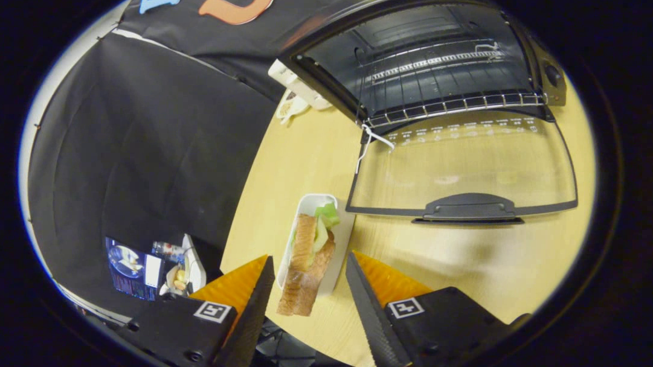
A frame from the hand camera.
Input: As seen in the photo, which lies farther from the camera: the point at [431, 155] or the point at [200, 192]? Return JSON.
Output: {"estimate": "point at [200, 192]"}
Input: When you look at this photo, can you tell me which of the two, the narrow white tray seen at [313, 204] or the point at [285, 136], is positioned farther away from the camera that took it? Return JSON.
Output: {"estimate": "point at [285, 136]"}
Input: What's the range from the camera to the point at [433, 255] in inches? Return JSON.
Output: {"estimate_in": 7.0}
Input: whether the point at [185, 190] is farther from the viewer than the point at [287, 201]
Return JSON.
Output: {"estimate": true}
Input: If I'm looking through this camera, how far away is the point at [351, 152] in inches? Return JSON.
Output: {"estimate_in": 12.5}
Input: Distance of the narrow white tray seen at [313, 204] relative to the point at [200, 192] in inches? Return JSON.
Output: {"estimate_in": 27.0}
